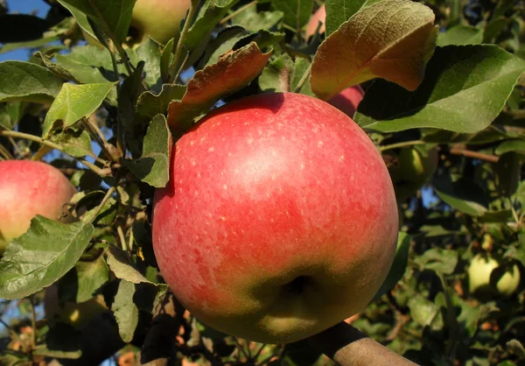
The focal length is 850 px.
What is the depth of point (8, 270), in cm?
29.2
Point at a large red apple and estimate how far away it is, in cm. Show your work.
Pixel: (276, 218)
Edge pixels: (225, 332), (326, 102)
Size in the image = sqrt((326 - 225)^2 + (332 - 102)^2) = 251 px
True size: about 8.3 cm
Depth = focal length * true size / size in the image = 850 * 8.3 / 251 = 28.1 cm
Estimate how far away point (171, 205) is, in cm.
28.6
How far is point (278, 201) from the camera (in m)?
0.268
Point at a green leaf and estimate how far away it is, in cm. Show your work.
Pixel: (216, 84)
Edge pixels: (168, 122), (270, 50)
Size in the image = sqrt((270 - 168)^2 + (122 - 50)^2) = 125 px
True size: about 4.2 cm
Depth = focal length * true size / size in the image = 850 * 4.2 / 125 = 28.6 cm
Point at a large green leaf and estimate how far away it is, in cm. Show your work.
Pixel: (154, 155)
Edge pixels: (149, 184), (162, 115)
Size in the image = sqrt((162 - 149)^2 + (184 - 115)^2) = 70 px
True size: about 2.4 cm
Depth = focal length * true size / size in the image = 850 * 2.4 / 70 = 29.1 cm
